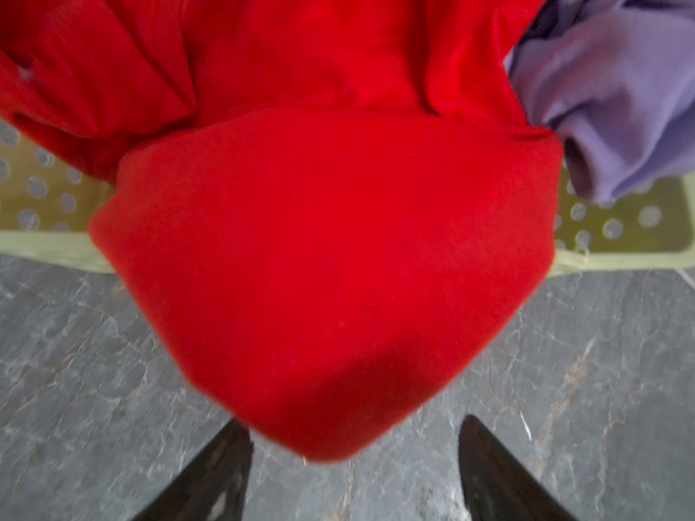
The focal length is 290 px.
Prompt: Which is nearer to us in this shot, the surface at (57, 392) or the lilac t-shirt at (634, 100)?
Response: The lilac t-shirt at (634, 100)

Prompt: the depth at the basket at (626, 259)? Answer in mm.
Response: Approximately 103 millimetres

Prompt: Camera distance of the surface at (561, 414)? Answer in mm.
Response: Approximately 171 millimetres

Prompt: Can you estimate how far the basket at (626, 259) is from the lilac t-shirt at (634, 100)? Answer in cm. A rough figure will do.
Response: Approximately 5 centimetres

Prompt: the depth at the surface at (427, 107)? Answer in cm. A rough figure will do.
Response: Approximately 12 centimetres

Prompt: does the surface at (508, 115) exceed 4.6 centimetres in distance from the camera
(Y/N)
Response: Y

